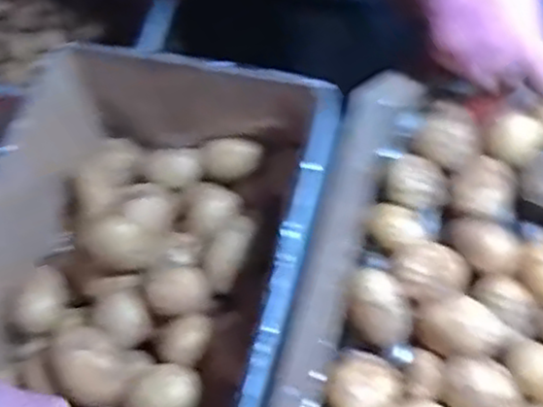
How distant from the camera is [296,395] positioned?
531 mm

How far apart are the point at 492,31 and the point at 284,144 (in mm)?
241

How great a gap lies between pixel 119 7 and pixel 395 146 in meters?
0.497

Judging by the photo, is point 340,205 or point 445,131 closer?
point 340,205

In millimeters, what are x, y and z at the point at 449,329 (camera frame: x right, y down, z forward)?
(132, 94, 559)

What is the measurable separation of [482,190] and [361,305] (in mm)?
145

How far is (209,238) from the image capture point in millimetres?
703

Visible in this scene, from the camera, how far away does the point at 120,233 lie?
660 millimetres

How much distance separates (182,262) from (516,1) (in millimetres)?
358

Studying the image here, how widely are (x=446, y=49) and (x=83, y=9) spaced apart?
56.9cm

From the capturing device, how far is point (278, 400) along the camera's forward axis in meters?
0.531

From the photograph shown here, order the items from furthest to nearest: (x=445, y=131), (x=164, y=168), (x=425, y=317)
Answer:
(x=164, y=168)
(x=445, y=131)
(x=425, y=317)

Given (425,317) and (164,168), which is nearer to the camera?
(425,317)

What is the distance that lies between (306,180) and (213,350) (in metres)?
0.171

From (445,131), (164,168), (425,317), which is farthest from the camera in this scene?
(164,168)

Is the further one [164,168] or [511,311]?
[164,168]

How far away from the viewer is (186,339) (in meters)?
0.662

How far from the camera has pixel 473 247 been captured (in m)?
0.597

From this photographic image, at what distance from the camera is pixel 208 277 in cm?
68.1

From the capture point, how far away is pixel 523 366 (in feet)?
1.811

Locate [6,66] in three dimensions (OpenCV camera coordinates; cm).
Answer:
(-32.8, -17.1, 97.1)

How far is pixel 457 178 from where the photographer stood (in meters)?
0.630

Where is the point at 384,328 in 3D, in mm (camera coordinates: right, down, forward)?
(87, 96, 579)
